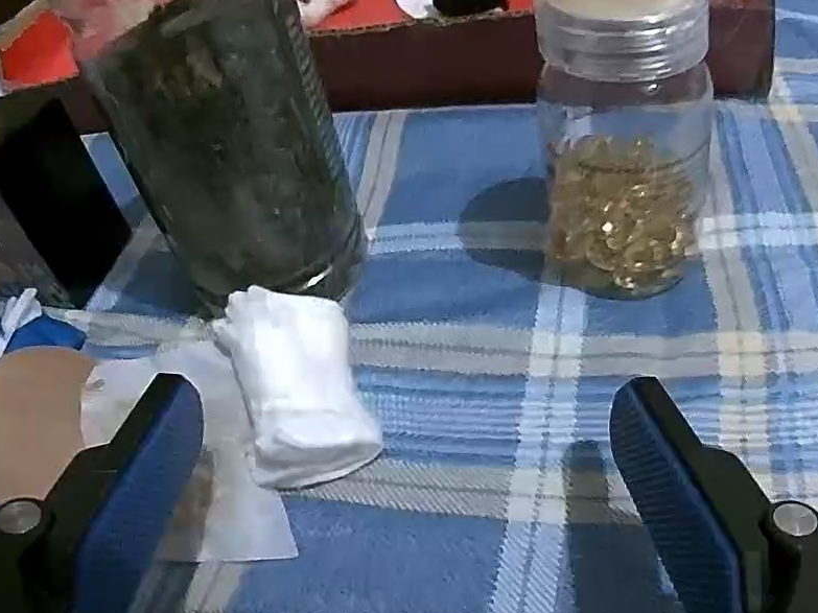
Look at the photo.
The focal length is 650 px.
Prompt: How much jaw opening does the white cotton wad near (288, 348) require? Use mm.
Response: 26 mm

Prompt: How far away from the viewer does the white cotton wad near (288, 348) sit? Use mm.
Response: 147 mm

